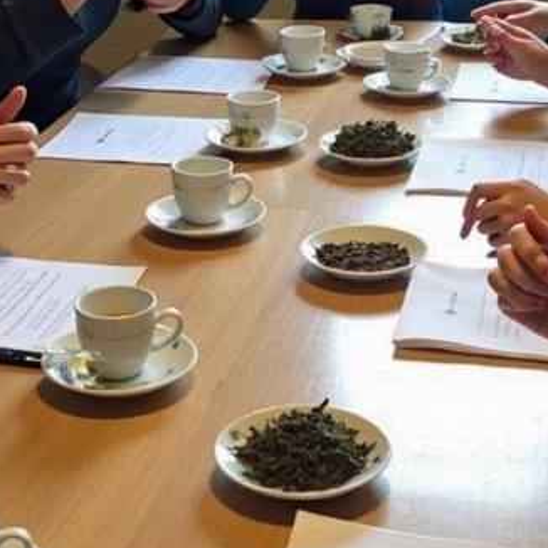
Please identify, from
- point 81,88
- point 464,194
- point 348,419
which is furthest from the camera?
point 81,88

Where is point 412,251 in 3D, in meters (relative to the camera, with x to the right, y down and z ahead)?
(0.16, -0.03, 1.53)

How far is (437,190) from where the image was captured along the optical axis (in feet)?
5.70

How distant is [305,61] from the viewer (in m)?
2.27

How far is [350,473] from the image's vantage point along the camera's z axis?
1084mm

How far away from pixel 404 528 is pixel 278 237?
24.6 inches

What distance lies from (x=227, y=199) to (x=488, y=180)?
1.21 ft

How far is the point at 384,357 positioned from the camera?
4.29 feet

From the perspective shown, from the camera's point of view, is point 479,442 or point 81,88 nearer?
point 479,442

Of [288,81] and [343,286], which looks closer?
[343,286]

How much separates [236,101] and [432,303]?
0.60 meters

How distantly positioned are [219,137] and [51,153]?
0.81ft

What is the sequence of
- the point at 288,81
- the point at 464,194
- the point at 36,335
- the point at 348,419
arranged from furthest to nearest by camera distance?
the point at 288,81
the point at 464,194
the point at 36,335
the point at 348,419

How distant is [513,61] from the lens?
2102mm

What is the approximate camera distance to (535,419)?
120 cm

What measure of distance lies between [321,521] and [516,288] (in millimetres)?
290

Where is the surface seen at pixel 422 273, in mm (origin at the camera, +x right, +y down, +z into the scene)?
(168, -1, 1480)

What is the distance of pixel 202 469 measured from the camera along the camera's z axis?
44.3 inches

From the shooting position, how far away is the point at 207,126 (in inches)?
79.3

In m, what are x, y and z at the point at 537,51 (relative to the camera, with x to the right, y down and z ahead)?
(0.42, -0.36, 2.08)

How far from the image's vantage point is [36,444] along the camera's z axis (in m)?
1.17

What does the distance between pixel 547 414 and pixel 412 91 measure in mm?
1024

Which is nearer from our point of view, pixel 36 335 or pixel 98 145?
pixel 36 335
